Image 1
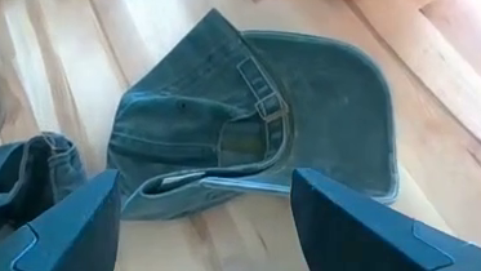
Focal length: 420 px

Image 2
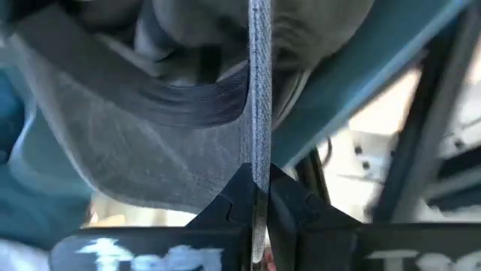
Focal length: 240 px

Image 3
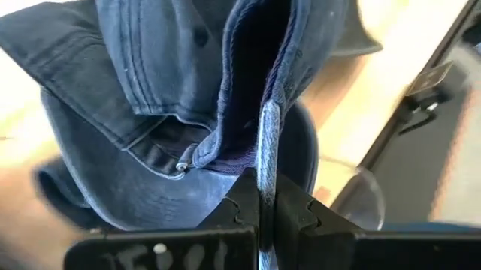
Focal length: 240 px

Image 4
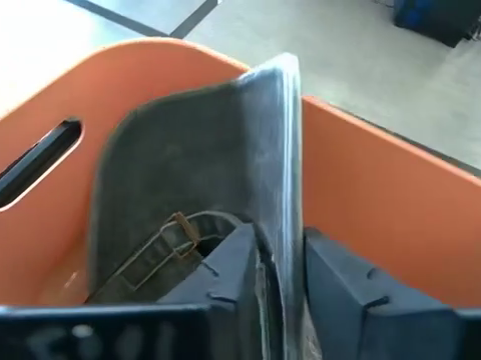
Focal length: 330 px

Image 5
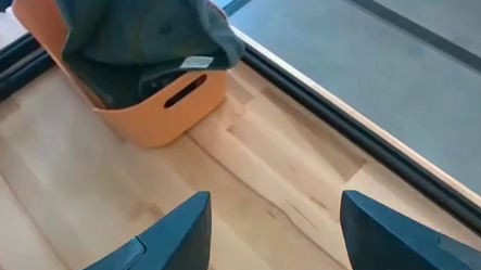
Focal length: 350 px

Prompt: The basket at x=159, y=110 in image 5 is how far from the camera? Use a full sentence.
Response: The basket at x=159, y=110 in image 5 lies at roughly 16.0 inches from the camera.

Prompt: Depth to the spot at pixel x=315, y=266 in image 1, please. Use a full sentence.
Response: From where the picture was taken, the spot at pixel x=315, y=266 in image 1 is about 3.9 inches away.

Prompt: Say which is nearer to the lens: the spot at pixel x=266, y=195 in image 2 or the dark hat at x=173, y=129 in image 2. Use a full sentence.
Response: In the comparison between the spot at pixel x=266, y=195 in image 2 and the dark hat at x=173, y=129 in image 2, the closer to the camera is the spot at pixel x=266, y=195 in image 2.

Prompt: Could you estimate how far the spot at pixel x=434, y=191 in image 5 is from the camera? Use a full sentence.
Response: The distance from the camera to the spot at pixel x=434, y=191 in image 5 is 16.0 inches.

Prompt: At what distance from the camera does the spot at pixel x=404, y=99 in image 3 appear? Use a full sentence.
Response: The distance from the camera to the spot at pixel x=404, y=99 in image 3 comes out to 13.4 inches.

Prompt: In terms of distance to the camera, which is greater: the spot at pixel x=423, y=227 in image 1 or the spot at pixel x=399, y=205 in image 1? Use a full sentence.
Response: When the spot at pixel x=423, y=227 in image 1 and the spot at pixel x=399, y=205 in image 1 are compared by camera distance, the farther is the spot at pixel x=399, y=205 in image 1.

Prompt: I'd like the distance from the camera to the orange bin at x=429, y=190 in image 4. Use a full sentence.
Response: The distance from the camera to the orange bin at x=429, y=190 in image 4 is 7.4 inches.

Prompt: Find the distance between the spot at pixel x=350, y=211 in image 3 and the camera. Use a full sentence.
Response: Measured from the camera, the spot at pixel x=350, y=211 in image 3 is 12.1 inches away.

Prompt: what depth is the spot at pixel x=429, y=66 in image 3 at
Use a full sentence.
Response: The spot at pixel x=429, y=66 in image 3 lies at roughly 14.3 inches from the camera.

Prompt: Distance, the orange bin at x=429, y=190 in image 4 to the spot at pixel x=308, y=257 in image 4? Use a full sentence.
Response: The actual distance between the orange bin at x=429, y=190 in image 4 and the spot at pixel x=308, y=257 in image 4 is close to 5.4 inches.

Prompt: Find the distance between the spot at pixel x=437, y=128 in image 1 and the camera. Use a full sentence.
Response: The depth of the spot at pixel x=437, y=128 in image 1 is 13.6 inches.

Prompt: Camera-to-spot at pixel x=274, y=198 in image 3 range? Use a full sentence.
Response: From where the picture was taken, the spot at pixel x=274, y=198 in image 3 is about 3.2 inches away.

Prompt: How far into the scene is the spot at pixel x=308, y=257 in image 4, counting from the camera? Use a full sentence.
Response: From the look of it, the spot at pixel x=308, y=257 in image 4 is 3.5 inches from the camera.

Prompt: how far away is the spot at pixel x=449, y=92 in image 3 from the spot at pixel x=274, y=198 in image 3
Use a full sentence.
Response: The vector from the spot at pixel x=274, y=198 in image 3 to the spot at pixel x=449, y=92 in image 3 has a length of 13.0 inches.

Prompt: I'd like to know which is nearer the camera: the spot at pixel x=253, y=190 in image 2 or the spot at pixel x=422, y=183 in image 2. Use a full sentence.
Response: Of the two, the spot at pixel x=253, y=190 in image 2 and the spot at pixel x=422, y=183 in image 2, the one nearest the camera is the spot at pixel x=253, y=190 in image 2.

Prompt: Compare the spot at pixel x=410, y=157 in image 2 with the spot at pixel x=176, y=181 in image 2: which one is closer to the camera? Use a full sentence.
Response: Of the spot at pixel x=410, y=157 in image 2 and the spot at pixel x=176, y=181 in image 2, nearest the camera position is the spot at pixel x=176, y=181 in image 2.

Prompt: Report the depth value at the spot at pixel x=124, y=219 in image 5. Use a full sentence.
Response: Along the camera's viewing axis, the spot at pixel x=124, y=219 in image 5 is 17.0 inches out.

